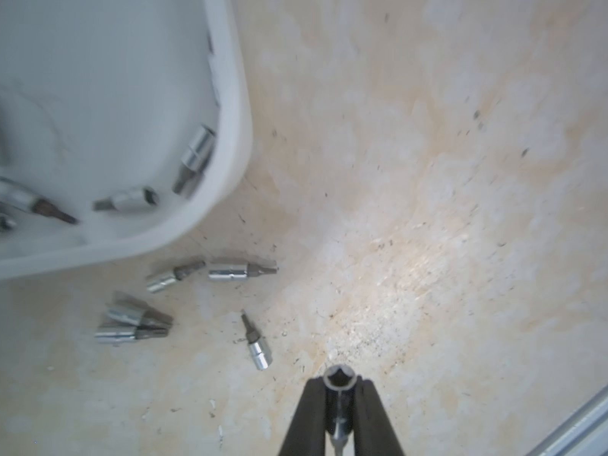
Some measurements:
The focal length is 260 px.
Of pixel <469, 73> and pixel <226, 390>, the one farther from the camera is pixel <226, 390>.
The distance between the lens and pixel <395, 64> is 0.13 meters.
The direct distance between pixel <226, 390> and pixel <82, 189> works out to 0.14 meters.
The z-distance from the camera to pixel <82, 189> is 0.15 meters.
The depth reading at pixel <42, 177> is 0.15 meters.
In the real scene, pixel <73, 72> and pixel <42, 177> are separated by 0.05 meters, point to point.
